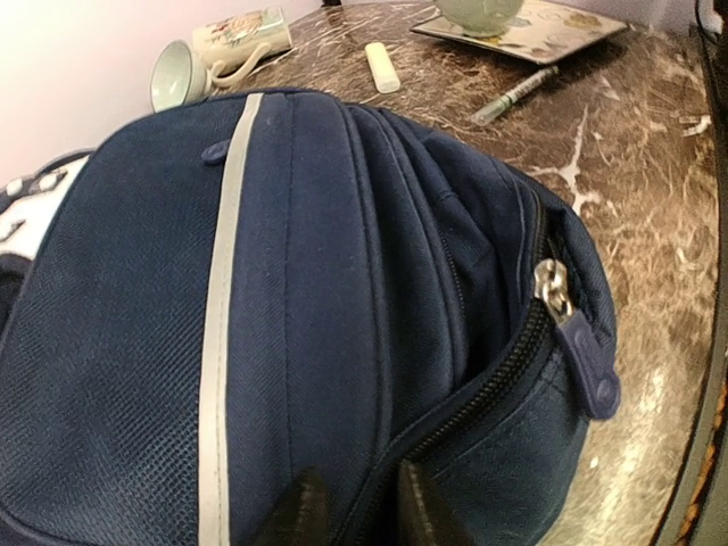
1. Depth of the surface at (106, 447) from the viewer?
9.2 centimeters
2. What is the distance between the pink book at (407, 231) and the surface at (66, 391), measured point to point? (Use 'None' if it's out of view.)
None
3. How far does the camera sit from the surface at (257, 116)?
17.7 centimeters
